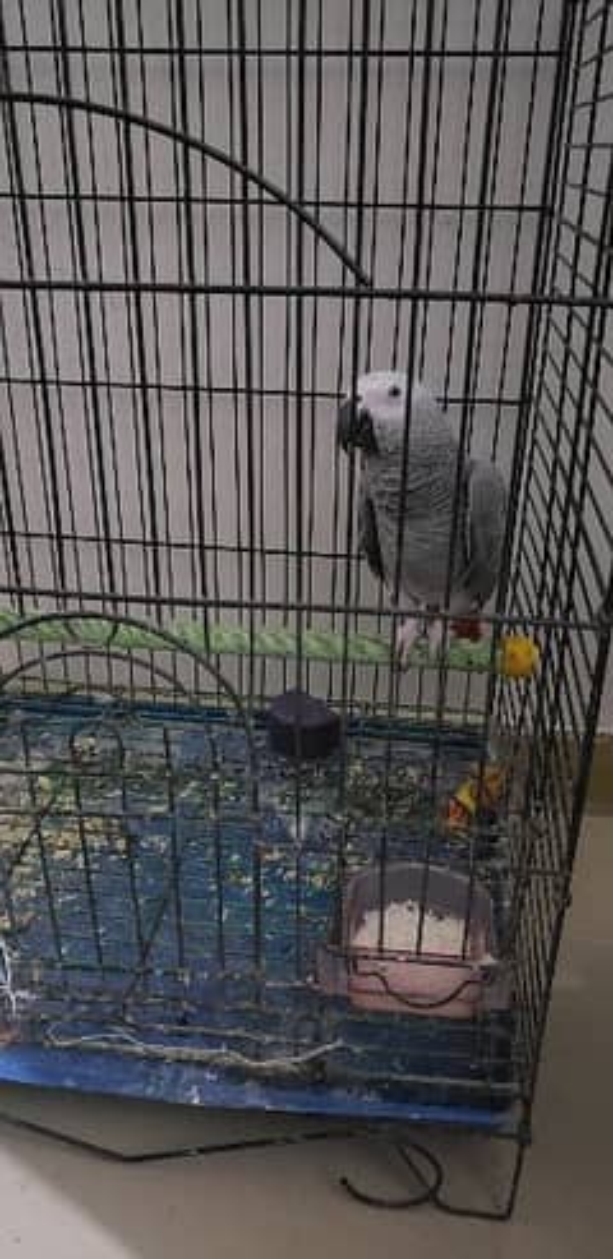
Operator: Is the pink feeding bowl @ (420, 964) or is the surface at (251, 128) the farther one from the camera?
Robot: surface at (251, 128)
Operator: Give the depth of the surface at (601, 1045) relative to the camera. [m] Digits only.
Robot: 1.254
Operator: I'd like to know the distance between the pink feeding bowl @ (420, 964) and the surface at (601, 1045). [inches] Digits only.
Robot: 9.9
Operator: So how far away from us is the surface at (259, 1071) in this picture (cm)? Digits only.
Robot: 113.8
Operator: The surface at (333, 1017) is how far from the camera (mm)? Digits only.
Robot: 1168
